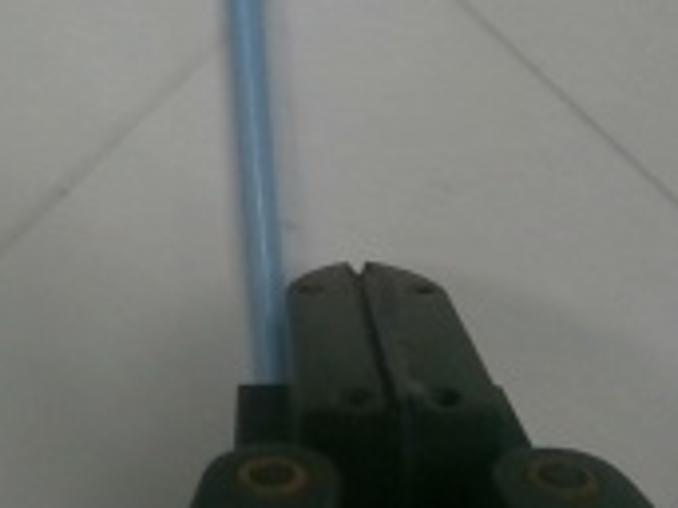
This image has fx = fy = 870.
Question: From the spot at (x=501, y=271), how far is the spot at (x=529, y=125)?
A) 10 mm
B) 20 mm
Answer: B)

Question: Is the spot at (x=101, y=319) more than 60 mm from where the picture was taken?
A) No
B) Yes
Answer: B)

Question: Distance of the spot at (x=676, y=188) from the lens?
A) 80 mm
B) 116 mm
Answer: B)

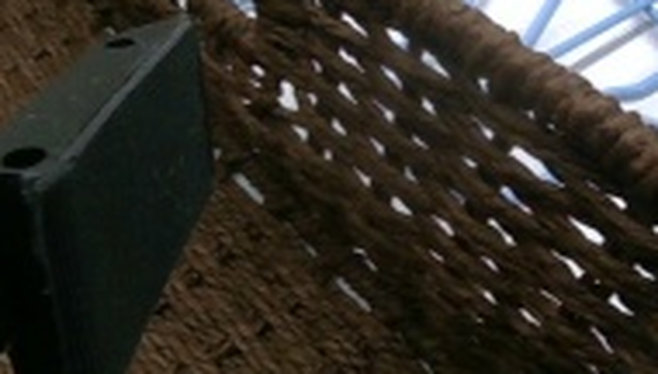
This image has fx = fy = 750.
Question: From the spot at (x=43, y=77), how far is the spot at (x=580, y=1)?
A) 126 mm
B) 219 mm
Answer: B)

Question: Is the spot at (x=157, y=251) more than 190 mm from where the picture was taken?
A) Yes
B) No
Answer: B)

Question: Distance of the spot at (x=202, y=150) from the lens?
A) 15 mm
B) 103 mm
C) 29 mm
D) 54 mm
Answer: B)

